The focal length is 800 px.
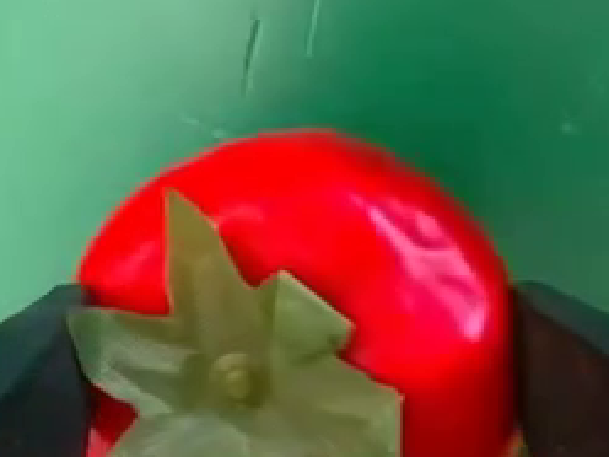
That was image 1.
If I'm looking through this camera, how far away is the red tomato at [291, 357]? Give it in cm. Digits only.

9.1

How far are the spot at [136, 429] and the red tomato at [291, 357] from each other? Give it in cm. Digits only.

2.0

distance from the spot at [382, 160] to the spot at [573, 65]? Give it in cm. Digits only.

4.7

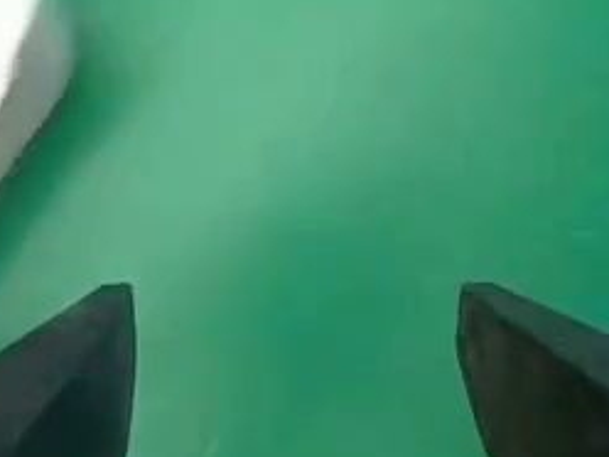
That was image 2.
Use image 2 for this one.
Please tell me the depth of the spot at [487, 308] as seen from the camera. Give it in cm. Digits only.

10.1

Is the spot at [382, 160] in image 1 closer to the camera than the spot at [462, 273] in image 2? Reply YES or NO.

YES

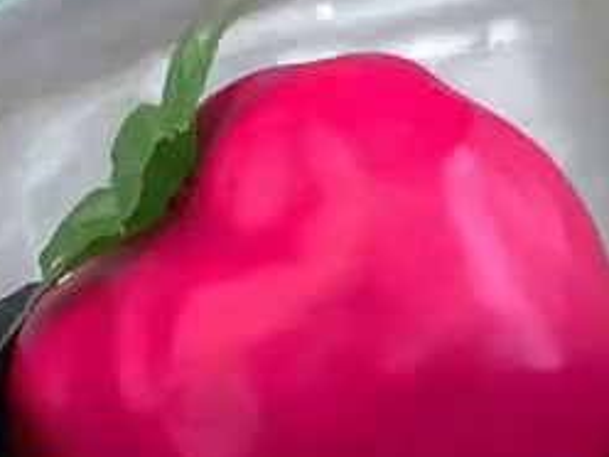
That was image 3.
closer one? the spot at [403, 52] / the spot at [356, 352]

spot at [356, 352]

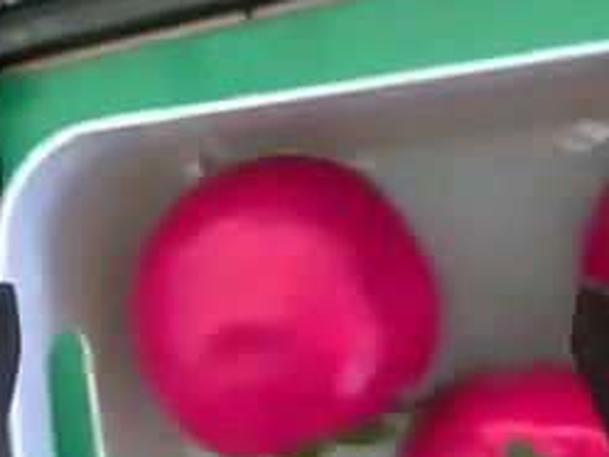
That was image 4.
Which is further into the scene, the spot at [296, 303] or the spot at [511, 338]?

spot at [511, 338]

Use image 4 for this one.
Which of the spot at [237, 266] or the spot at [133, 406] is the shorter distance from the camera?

spot at [237, 266]

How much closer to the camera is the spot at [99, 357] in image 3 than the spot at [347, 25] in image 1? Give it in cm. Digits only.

5.4

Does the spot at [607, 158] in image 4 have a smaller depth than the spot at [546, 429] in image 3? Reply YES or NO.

NO

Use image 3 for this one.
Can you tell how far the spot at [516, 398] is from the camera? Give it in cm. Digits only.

7.3

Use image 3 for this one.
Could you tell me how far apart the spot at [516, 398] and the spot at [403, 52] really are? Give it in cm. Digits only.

15.8

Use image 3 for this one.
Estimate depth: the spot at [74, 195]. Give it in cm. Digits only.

22.0

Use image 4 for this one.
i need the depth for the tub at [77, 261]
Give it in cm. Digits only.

16.8

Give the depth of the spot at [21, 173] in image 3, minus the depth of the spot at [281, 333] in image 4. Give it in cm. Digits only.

6.4

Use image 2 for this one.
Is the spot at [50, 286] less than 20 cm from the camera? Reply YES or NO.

NO

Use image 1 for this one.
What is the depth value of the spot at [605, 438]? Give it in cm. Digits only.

8.6

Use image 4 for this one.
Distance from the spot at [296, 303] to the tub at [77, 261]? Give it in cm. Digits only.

4.9

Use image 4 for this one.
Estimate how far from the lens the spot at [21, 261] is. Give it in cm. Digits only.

15.0

